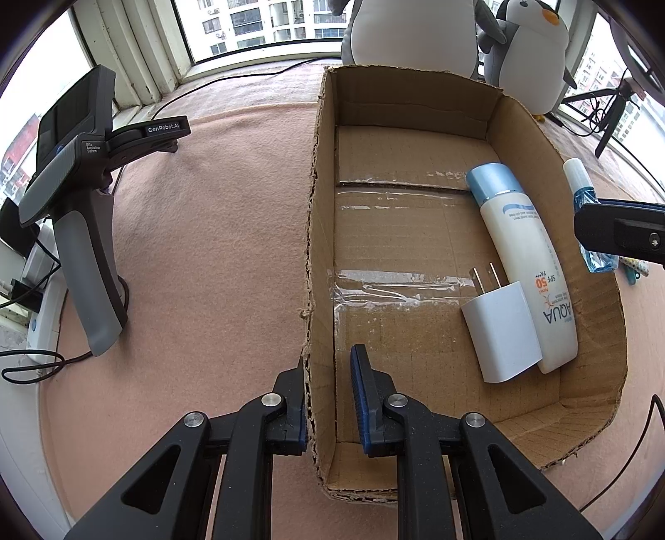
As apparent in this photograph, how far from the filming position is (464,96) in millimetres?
161

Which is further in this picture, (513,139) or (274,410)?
(513,139)

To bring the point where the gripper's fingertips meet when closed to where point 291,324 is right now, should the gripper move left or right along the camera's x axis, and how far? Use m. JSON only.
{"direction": "left", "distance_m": 0.024}

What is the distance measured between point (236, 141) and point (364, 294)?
193 mm

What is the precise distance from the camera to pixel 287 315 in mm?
147

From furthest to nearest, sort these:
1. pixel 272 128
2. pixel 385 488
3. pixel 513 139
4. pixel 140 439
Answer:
pixel 272 128 → pixel 513 139 → pixel 140 439 → pixel 385 488

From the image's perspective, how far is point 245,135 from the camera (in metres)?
0.21

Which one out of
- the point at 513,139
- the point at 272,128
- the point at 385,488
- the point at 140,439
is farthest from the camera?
the point at 272,128

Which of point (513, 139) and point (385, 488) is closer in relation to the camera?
point (385, 488)

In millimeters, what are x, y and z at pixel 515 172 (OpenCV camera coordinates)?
(159, -97, 167)

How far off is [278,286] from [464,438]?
12.7cm

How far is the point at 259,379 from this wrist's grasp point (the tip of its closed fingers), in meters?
0.05

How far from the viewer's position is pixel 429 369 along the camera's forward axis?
126 millimetres

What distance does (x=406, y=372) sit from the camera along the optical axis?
127 millimetres

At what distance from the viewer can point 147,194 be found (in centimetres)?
19.3

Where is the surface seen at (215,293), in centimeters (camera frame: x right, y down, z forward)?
(-7.7, 0.6, 15.4)

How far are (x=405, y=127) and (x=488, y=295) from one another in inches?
6.84

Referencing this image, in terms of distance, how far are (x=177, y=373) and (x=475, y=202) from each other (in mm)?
242

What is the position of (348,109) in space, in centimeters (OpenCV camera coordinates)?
(1.2, -15.3, 18.6)

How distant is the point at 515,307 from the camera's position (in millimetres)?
112

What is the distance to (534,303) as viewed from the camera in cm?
11.4

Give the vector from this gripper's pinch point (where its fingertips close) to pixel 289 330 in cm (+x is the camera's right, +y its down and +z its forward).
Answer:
(-2.5, -0.8, 1.4)

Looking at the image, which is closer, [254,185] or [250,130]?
[254,185]

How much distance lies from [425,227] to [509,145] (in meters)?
0.13

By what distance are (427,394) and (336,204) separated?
0.430 ft

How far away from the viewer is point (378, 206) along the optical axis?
0.17m

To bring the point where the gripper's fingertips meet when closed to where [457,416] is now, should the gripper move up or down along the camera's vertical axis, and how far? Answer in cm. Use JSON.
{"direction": "down", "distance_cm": 3.9}
